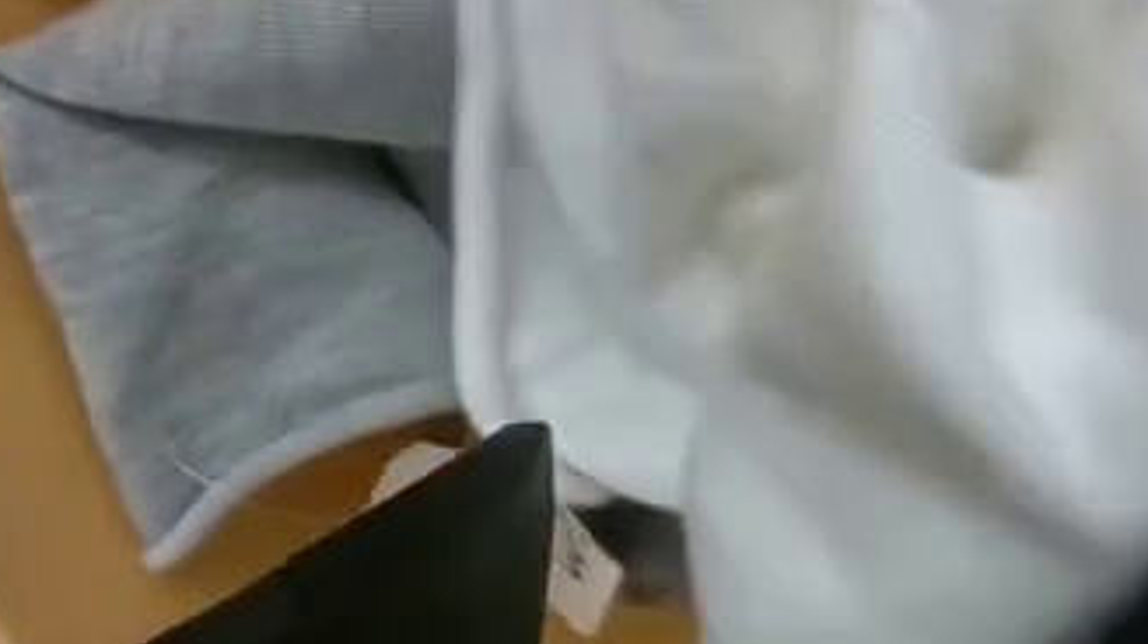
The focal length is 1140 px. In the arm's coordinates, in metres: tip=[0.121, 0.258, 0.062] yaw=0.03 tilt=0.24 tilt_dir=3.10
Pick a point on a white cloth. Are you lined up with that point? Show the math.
White cloth: at (950, 222)
Where the gripper would land: (819, 500)
Error right in the picture ≈ 0.011 m
Error up in the picture ≈ 0.034 m
Picture right, in the arm's axes = (cos(yaw), sin(yaw)) = (cos(0.03), sin(0.03)) = (1.000, 0.030)
Picture up, in the arm's axes = (-sin(yaw), cos(yaw)) = (-0.030, 1.000)
Move = error right × picture right + error up × picture up = 0.011 × (1.000, 0.030) + 0.034 × (-0.030, 1.000) = (0.010, 0.034) m
New position = tip + move = (0.121, 0.258) + (0.010, 0.034) = (0.131, 0.292) m
Length of the move = √(0.010² + 0.034²) = 0.035 m
Lined up (within 0.02 m)? 0.035 ≥ 0.02, so no
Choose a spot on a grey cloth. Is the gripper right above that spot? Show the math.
Grey cloth: at (218, 264)
Where the gripper would land: (819, 500)
Error right in the picture ≈ -0.067 m
Error up in the picture ≈ 0.018 m
Picture right, in the arm's axes = (cos(yaw), sin(yaw)) = (cos(0.03), sin(0.03)) = (1.000, 0.030)
Picture up, in the arm's axes = (-sin(yaw), cos(yaw)) = (-0.030, 1.000)
Move = error right × picture right + error up × picture up = -0.067 × (1.000, 0.030) + 0.018 × (-0.030, 1.000) = (-0.068, 0.016) m
New position = tip + move = (0.121, 0.258) + (-0.068, 0.016) = (0.053, 0.274) m
Length of the move = √((-0.068)² + 0.016²) = 0.070 m
Lined up (within 0.02 m)? 0.070 ≥ 0.02, so no
